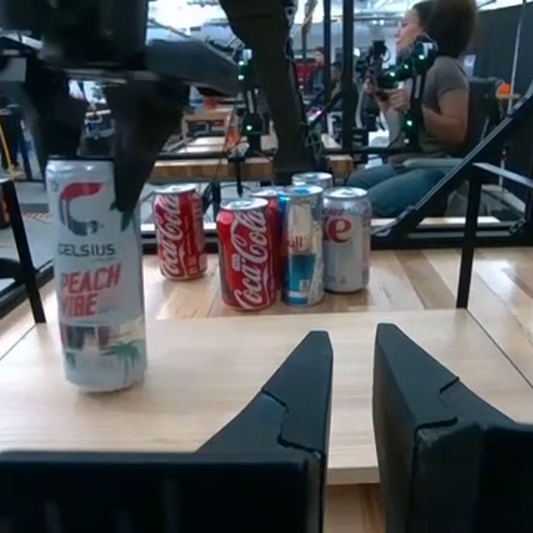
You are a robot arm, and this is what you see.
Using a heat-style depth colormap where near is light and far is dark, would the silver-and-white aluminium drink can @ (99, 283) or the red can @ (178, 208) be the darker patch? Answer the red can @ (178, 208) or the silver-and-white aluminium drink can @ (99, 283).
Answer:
The red can
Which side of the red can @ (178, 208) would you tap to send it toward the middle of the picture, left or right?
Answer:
Left
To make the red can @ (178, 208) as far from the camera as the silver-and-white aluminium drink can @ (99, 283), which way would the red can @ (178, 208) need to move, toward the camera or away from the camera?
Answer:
Toward the camera
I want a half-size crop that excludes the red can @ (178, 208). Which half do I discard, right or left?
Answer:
Left
